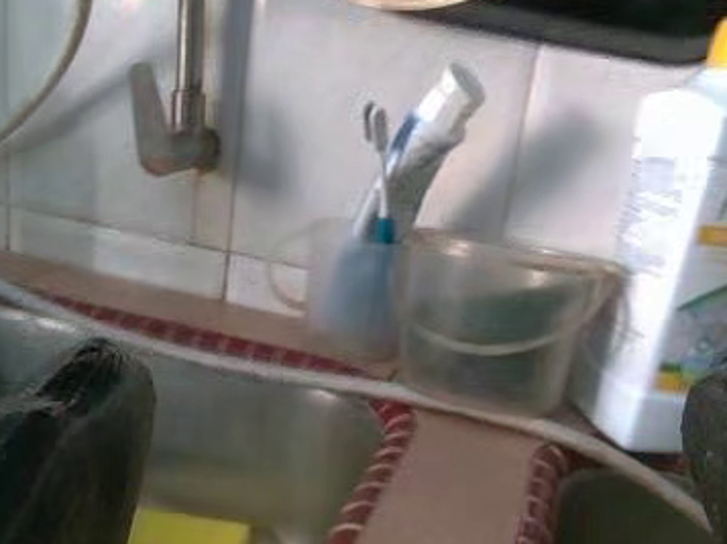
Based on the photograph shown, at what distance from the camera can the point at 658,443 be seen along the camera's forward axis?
0.45 meters

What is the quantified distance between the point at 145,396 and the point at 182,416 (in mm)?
459

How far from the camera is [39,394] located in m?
0.08

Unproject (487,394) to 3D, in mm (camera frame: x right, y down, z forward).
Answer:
(68, 67, 446)

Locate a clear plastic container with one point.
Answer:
(495, 324)

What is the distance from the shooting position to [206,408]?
0.53 metres

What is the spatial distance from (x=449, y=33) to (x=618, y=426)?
263mm

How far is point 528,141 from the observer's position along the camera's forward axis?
529 mm

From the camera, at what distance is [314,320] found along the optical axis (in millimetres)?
532

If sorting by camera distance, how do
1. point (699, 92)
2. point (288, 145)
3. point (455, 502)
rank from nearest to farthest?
point (455, 502) < point (699, 92) < point (288, 145)

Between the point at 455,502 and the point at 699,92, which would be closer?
the point at 455,502

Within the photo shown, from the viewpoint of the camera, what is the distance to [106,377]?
87mm

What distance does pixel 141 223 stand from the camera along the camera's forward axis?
2.022 ft

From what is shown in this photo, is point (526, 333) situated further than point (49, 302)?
No

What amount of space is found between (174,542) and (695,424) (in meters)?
0.48

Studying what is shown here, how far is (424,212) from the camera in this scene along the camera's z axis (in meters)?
0.55

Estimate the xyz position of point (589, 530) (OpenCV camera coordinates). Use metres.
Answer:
(0.129, 0.148, 0.457)
